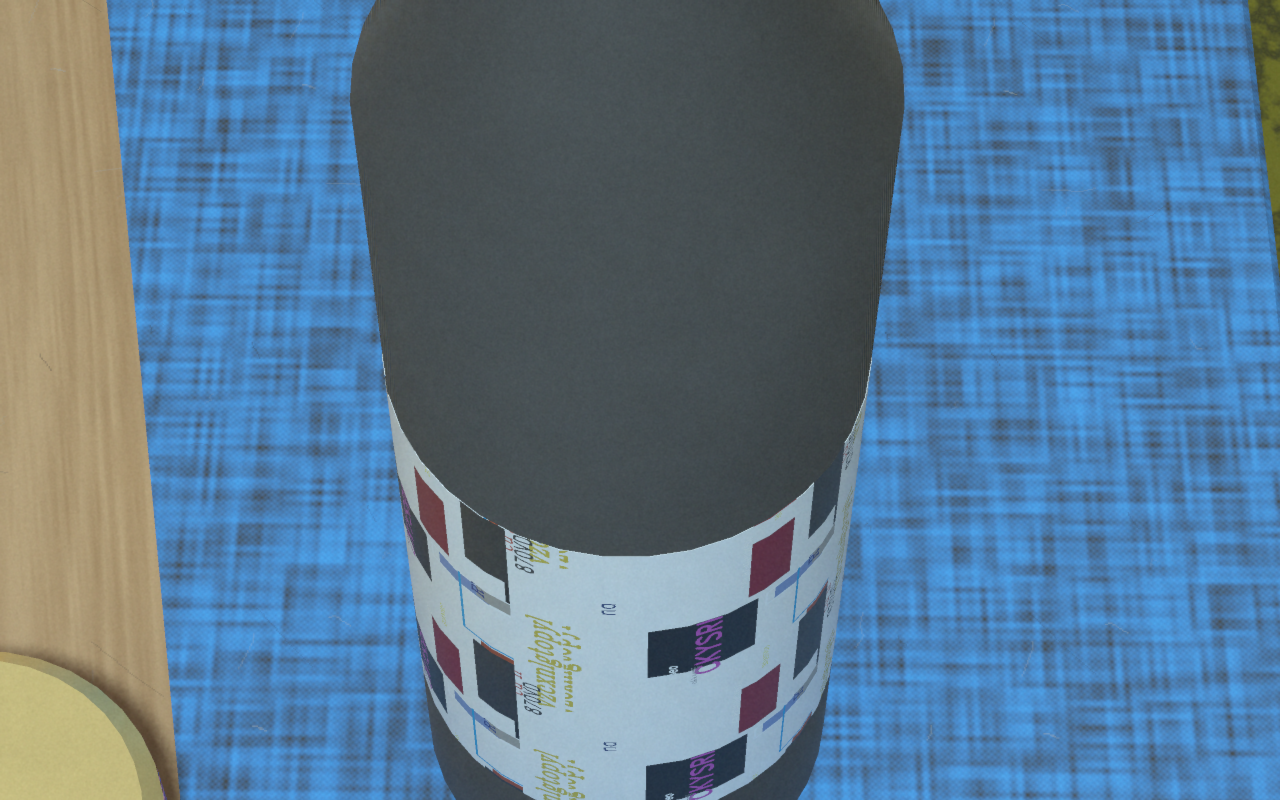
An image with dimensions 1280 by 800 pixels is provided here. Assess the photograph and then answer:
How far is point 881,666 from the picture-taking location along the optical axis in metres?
0.699

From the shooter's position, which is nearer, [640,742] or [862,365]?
[862,365]

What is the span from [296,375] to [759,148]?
0.293 metres

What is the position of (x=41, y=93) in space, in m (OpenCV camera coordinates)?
(-0.150, -0.077, 0.779)

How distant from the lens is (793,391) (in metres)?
0.509

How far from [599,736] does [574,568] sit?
0.228ft

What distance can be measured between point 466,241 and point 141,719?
25.3cm

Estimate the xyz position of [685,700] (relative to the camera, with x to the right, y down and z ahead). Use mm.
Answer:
(9, 57, 592)

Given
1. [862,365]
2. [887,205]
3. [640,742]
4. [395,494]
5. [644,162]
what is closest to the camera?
[644,162]

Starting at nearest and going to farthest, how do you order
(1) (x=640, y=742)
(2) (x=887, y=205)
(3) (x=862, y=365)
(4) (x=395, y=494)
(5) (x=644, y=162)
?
(5) (x=644, y=162)
(2) (x=887, y=205)
(3) (x=862, y=365)
(1) (x=640, y=742)
(4) (x=395, y=494)

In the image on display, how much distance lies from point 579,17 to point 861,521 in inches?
11.42

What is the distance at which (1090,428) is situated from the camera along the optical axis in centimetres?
73.1

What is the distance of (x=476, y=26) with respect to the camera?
458mm

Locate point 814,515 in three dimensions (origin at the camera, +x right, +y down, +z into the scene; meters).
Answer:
(0.031, 0.021, 0.558)

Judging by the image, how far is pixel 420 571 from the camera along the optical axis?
596 mm

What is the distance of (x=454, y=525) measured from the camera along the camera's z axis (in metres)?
0.555

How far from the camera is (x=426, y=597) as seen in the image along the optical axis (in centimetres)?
60.3

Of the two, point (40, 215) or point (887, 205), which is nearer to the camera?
point (887, 205)

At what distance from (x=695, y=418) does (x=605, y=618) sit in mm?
71

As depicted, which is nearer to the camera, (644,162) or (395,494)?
(644,162)

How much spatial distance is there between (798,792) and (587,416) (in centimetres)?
20.4

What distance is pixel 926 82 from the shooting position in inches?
30.77

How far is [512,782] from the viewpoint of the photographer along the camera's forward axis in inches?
25.15
